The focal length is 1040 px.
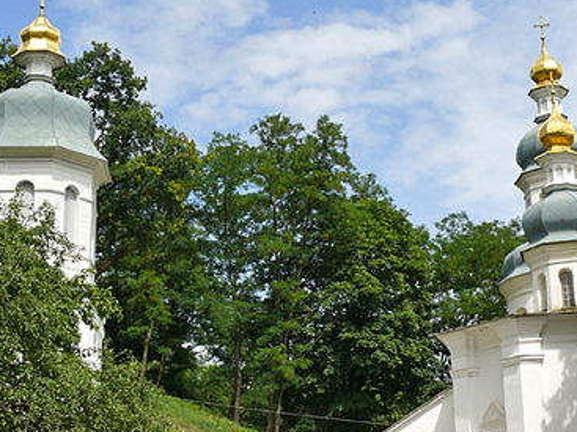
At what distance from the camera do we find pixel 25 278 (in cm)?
1496

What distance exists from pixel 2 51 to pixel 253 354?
15546 millimetres

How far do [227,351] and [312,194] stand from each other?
7.95m

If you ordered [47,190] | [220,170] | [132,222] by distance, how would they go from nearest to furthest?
[47,190] < [132,222] < [220,170]

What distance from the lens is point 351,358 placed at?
1657 inches

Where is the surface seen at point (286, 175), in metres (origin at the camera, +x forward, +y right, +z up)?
(44.77, -0.06, 1.76)

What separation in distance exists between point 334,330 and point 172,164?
10.5 metres

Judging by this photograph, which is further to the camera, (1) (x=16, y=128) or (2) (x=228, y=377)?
(2) (x=228, y=377)

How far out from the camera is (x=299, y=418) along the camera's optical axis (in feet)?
144

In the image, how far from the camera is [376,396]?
42212mm

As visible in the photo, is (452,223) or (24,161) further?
(452,223)

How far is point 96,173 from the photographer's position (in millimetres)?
28829

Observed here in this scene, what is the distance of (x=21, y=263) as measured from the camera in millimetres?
15472

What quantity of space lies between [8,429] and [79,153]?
14.4 m

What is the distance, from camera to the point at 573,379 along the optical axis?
2786 centimetres

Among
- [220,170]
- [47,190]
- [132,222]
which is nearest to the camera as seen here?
[47,190]

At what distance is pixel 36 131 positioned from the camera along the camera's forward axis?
92.1ft

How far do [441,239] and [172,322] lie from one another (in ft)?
48.5

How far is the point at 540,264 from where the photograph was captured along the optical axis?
30556 millimetres

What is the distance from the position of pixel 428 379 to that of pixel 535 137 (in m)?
10.7

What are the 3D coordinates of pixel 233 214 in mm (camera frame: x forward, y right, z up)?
(45514, -2406, 64)

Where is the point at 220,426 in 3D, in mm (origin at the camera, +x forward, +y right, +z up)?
(37351, -2448, -7629)

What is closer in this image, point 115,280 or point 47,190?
point 47,190
